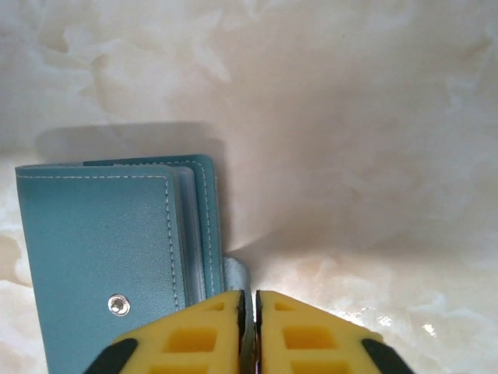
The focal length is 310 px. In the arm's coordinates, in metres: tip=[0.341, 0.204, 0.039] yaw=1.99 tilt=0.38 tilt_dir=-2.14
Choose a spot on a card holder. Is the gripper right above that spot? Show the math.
Card holder: pixel (121, 233)
Where the gripper would land: (266, 269)
Offset right in the image ≈ -0.049 m
Offset up in the image ≈ 0.018 m
Image right, in the arm's axes = (cos(yaw), sin(yaw)) = (cos(1.99), sin(1.99)) = (-0.407, 0.913)
Image up, in the arm's axes = (-sin(yaw), cos(yaw)) = (-0.913, -0.407)
Move = offset right × image right + offset up × image up = -0.049 × (-0.407, 0.913) + 0.018 × (-0.913, -0.407) = (0.004, -0.052) m
Target = tip + move = (0.341, 0.204) + (0.004, -0.052) = (0.345, 0.152) m
Length of the move = √(0.004² + (-0.052)²) = 0.052 m
Lined up (within 0.02 m)? 0.052 ≥ 0.02, so no
